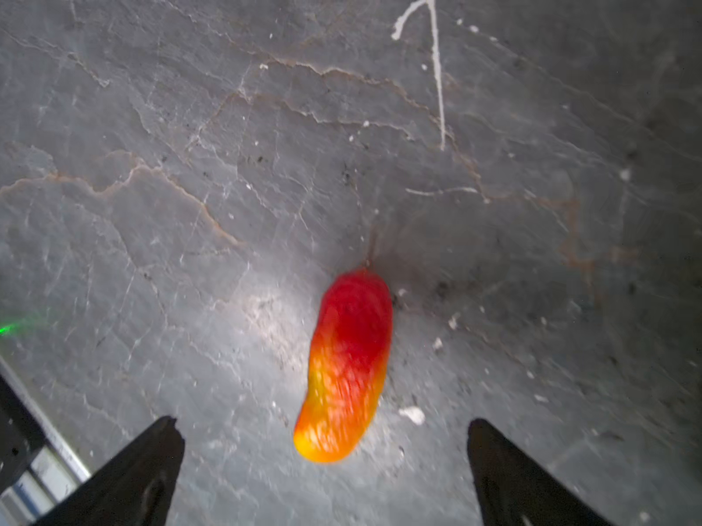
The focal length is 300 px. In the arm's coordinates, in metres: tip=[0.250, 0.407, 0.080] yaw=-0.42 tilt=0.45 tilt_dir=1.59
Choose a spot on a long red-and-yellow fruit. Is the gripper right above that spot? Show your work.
Long red-and-yellow fruit: at (352, 338)
Going straight down, the gripper lands at: (347, 389)
Offset right in the image ≈ 0.001 m
Offset up in the image ≈ 0.020 m
Image right, in the arm's axes = (cos(yaw), sin(yaw)) = (cos(-0.42), sin(-0.42)) = (0.913, -0.408)
Image up, in the arm's axes = (-sin(yaw), cos(yaw)) = (0.408, 0.913)
Move = offset right * image right + offset up * image up = 0.001 * (0.913, -0.408) + 0.020 * (0.408, 0.913) = (0.009, 0.018) m
Goal = tip + move = (0.250, 0.407) + (0.009, 0.018) = (0.259, 0.425) m
Length of the move = sqrt(0.009^2 + 0.018^2) = 0.02012 m
Lined up (within 0.02 m)? 0.02012 >= 0.02, so no
